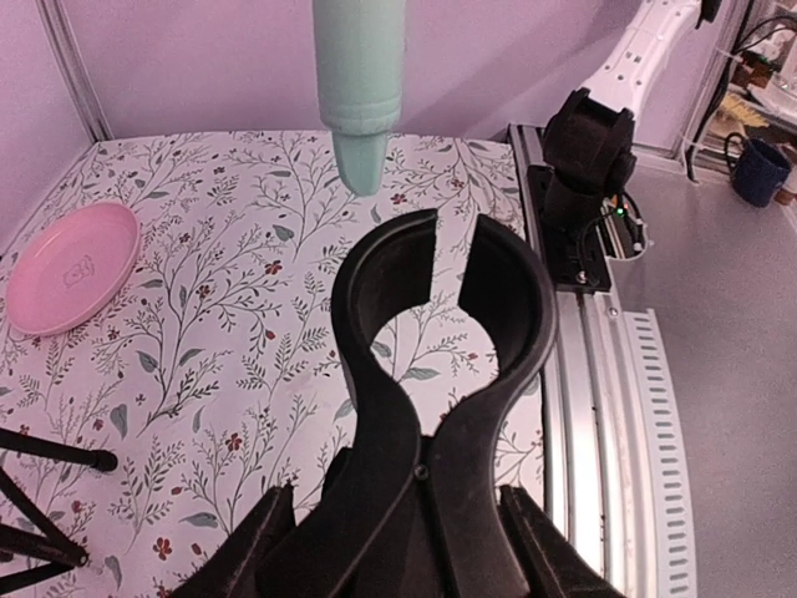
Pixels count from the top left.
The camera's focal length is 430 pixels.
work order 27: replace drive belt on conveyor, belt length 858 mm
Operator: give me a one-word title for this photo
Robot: workspace
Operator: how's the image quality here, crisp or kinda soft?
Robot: a bit soft and grainy
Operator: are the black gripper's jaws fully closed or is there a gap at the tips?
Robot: slightly open, with a gap
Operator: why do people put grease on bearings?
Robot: grease cuts down friction and wear so the bearing turns smoothly and lasts longer.
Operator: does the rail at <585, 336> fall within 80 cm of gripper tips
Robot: yes
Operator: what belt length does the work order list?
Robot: the work order lists a belt length of 858 mm.
